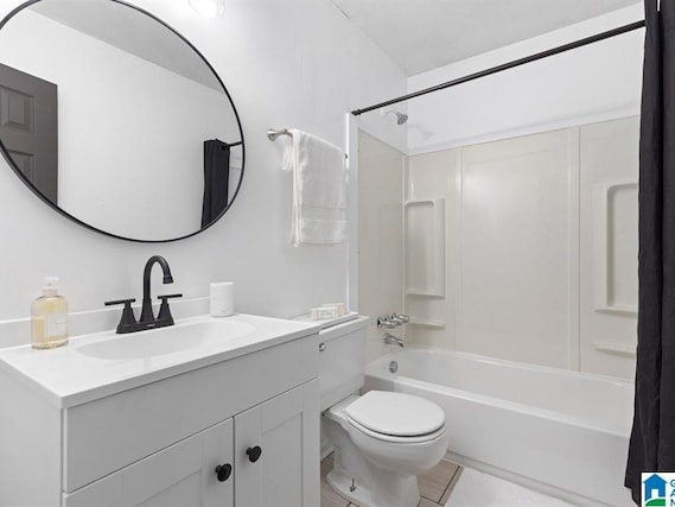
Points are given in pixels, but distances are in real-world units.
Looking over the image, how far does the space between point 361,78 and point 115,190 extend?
1.63 m

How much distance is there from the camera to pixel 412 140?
2.69 metres

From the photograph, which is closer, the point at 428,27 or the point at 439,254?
the point at 428,27

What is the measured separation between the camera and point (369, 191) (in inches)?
89.1

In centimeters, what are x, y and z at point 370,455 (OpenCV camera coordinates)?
(13, 79, 135)

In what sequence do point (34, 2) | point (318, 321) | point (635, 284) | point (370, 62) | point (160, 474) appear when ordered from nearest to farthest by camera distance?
point (160, 474)
point (34, 2)
point (318, 321)
point (635, 284)
point (370, 62)

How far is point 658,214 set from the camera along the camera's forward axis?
40.6 inches

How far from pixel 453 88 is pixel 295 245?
5.95 feet

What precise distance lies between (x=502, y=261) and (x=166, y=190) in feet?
6.72

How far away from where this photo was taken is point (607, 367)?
1.94 meters

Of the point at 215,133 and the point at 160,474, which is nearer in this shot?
the point at 160,474

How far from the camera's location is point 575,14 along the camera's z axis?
1.99 m

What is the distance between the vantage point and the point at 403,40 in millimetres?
2241

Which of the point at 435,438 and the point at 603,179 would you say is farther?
the point at 603,179

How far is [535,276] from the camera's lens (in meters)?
2.17

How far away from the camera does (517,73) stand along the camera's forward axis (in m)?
2.25

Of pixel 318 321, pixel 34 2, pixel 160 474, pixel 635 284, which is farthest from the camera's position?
pixel 635 284

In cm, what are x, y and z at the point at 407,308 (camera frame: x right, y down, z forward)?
(55, 43, 267)

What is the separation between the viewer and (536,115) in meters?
2.18

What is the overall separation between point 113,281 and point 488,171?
7.40 feet

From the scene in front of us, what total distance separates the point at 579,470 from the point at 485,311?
107 centimetres

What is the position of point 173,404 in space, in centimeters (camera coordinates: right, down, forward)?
(-34, 31, 72)

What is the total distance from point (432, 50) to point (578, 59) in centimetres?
90
